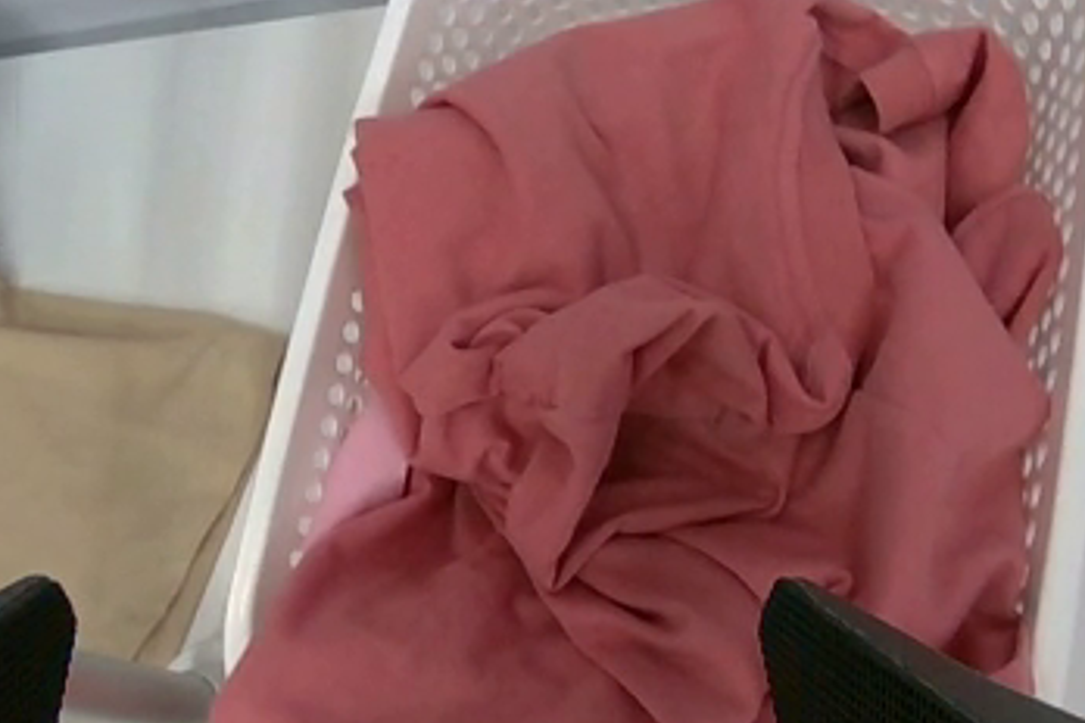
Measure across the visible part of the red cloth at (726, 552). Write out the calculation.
True size ≈ 21.2 cm
Endpoints: (338, 461), (1018, 621)
Apparent size = √((1018 - 338)² + (621 - 461)²) = 699 px
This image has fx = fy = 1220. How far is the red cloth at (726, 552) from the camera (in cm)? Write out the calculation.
Depth = focal length × true size / apparent size = 1220 × 21.2 / 699 = 37.0 cm
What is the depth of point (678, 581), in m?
0.35
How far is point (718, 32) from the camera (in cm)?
42.5
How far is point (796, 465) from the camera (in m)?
0.37
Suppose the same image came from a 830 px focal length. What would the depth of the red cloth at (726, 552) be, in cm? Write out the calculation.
Depth = focal length × true size / apparent size = 830 × 21.2 / 699 = 25.2 cm
